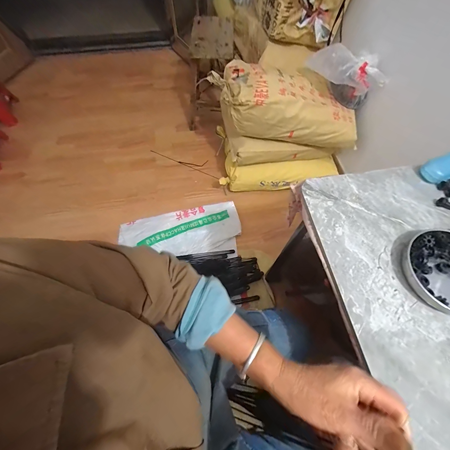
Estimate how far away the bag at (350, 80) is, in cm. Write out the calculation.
Opposite edges: (316, 51), (362, 102)
Real span: about 29.2 cm
Span in the image = sqrt((362 - 316)^2 + (102 - 51)^2) = 69 px
Focal length: about 230 px
Depth = focal length * real span / span in the image = 230 * 29.2 / 69 = 97.3 cm
